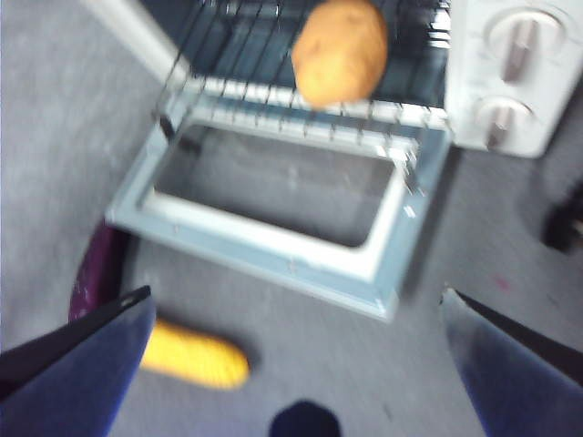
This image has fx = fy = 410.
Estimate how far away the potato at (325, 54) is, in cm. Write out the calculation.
Real span ≈ 6.9 cm
Edge pixels: (291, 54), (387, 54)
Apparent span = 387 − 291 = 96 px
Depth = focal length × real span ÷ apparent span = 410 × 6.9 ÷ 96 = 29.5 cm
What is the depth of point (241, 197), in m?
0.423
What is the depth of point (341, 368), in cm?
33.6
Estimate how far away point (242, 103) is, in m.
0.419
